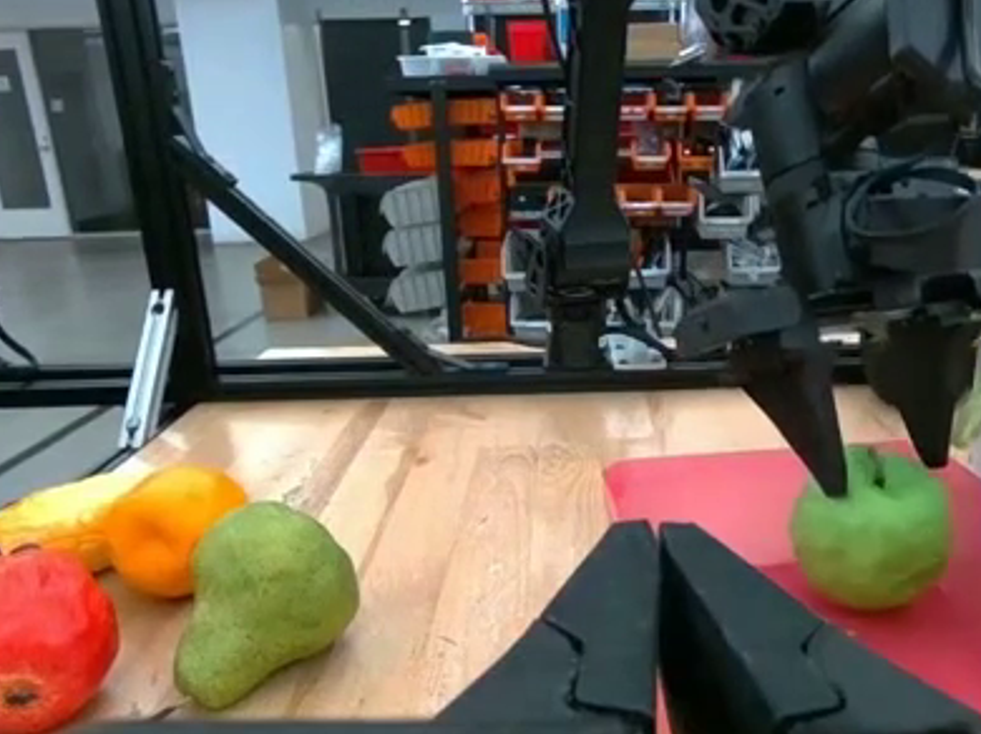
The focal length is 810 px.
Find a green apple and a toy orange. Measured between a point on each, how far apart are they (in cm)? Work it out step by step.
Green apple: pixel (871, 536), depth ~ 38.0 cm
Toy orange: pixel (167, 511), depth ~ 42.7 cm
Gap in the image plane ~ 35.7 cm
Depth gap = 42.7 - 38.0 = 4.7 cm
Total distance = sqrt(gap in the image plane**2 + depth gap**2) = sqrt(35.7**2 + 4.7**2) = 36.0 cm
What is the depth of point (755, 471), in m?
0.51
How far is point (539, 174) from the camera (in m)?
2.40
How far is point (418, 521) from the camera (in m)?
0.54
